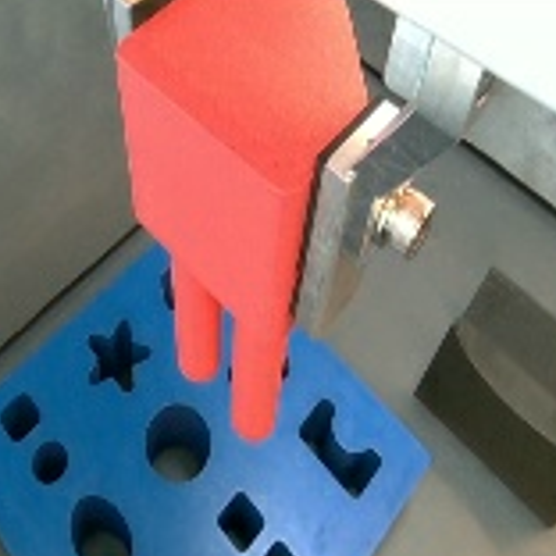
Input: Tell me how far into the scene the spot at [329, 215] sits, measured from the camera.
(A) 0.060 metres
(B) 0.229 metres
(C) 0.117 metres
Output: (C)
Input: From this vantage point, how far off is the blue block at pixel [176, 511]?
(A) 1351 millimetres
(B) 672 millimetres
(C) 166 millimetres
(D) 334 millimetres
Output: (D)
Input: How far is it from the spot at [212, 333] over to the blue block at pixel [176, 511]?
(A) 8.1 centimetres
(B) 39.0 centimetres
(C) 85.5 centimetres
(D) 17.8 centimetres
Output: (D)
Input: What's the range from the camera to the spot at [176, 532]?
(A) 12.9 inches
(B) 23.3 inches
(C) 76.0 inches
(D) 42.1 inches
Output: (A)
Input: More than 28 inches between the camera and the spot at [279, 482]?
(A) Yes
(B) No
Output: (B)
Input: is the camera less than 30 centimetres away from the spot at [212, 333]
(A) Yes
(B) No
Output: (A)
